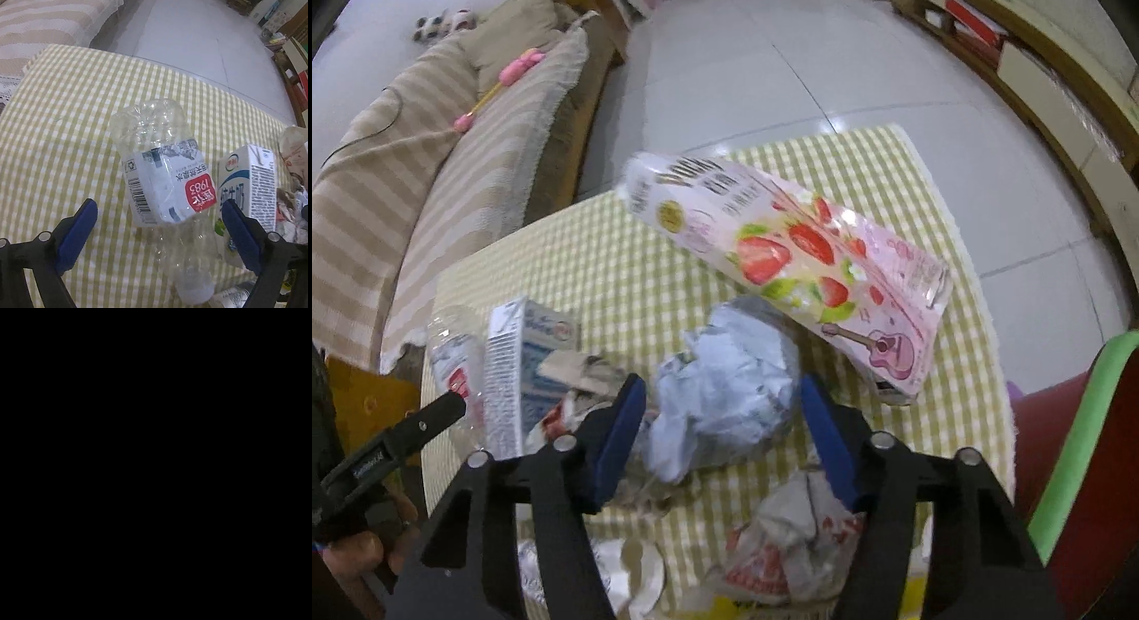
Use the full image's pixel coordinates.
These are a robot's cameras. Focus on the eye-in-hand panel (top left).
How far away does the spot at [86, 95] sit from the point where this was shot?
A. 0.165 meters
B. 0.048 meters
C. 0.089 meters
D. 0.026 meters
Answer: A
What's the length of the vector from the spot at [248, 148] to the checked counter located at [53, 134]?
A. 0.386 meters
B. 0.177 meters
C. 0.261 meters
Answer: B
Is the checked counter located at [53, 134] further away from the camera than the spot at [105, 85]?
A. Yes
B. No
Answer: B
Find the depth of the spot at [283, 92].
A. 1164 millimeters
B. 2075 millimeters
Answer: A
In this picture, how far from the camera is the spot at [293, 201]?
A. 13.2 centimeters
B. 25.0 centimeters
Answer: A
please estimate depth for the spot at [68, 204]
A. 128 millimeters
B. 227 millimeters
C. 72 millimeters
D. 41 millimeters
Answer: A
